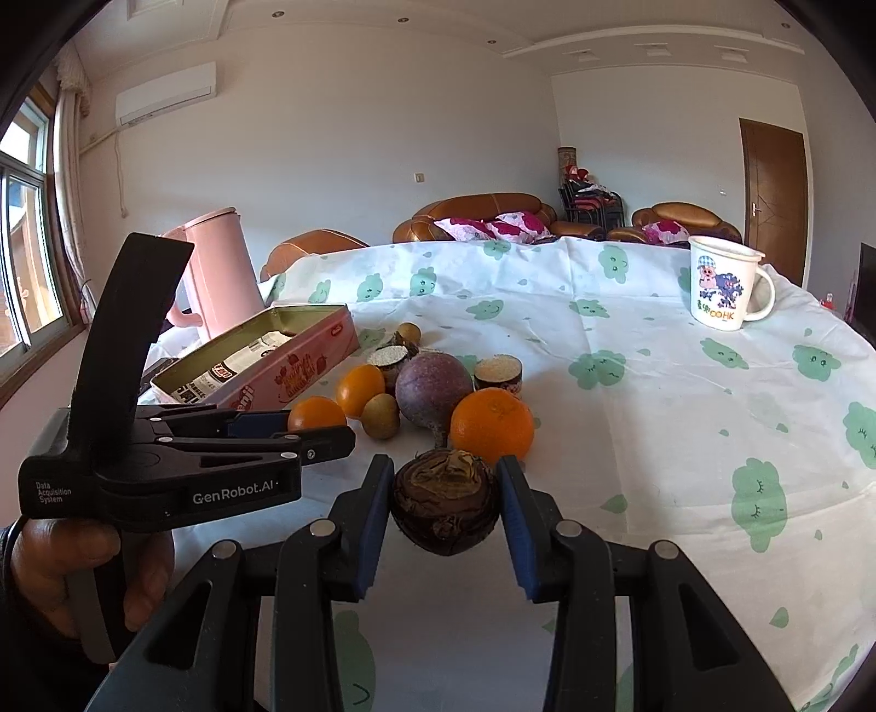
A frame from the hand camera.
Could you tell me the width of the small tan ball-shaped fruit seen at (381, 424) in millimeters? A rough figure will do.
26
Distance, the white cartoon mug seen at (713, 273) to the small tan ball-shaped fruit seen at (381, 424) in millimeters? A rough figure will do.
373
